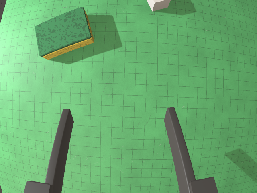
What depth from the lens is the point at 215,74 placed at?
257 millimetres

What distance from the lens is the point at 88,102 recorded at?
256 mm

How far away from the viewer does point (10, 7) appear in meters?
0.26

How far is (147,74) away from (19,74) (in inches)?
8.89

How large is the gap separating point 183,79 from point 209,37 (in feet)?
0.30

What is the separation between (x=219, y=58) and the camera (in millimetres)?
257

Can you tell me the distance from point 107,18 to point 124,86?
0.385ft

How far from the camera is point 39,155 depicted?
256 millimetres

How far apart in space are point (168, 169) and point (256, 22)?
345mm

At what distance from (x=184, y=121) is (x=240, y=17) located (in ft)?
0.78

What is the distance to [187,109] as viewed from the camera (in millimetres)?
257

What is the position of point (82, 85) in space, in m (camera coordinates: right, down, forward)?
(-0.072, -0.018, 0.256)

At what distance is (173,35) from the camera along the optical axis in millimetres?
256

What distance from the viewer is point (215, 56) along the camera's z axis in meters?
0.26

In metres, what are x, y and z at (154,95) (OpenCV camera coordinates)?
(0.040, -0.002, 0.256)

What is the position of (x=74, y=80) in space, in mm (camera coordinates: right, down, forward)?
(-86, -25, 256)

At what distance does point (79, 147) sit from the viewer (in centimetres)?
25.6
